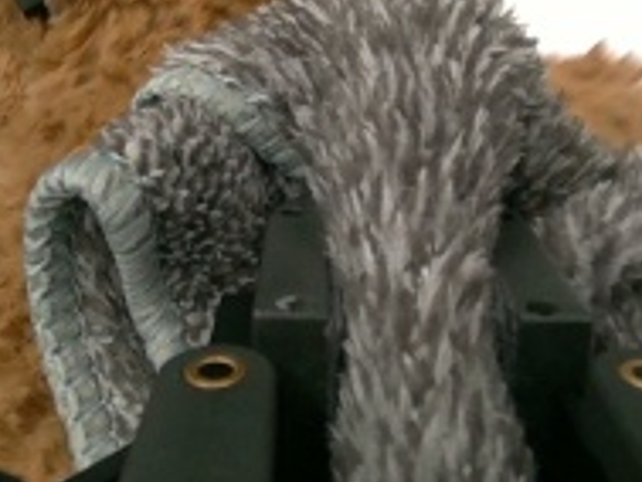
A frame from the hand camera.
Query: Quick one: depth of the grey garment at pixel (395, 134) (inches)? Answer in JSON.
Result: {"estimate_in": 3.5}
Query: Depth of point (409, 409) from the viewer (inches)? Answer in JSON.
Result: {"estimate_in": 2.9}
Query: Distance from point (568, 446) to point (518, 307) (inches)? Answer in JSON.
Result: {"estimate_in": 0.6}
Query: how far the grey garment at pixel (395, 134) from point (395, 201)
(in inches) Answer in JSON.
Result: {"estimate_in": 0.4}
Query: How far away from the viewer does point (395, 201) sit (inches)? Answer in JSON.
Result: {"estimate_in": 3.3}
